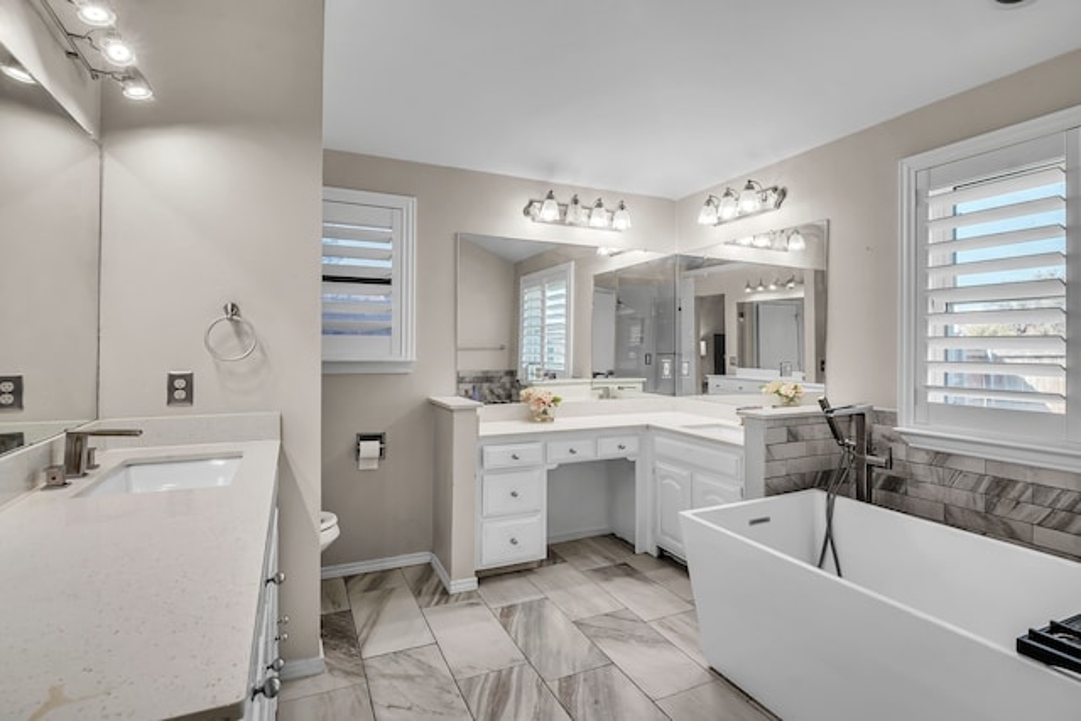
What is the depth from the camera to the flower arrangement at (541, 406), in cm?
355.9
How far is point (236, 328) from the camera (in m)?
2.004
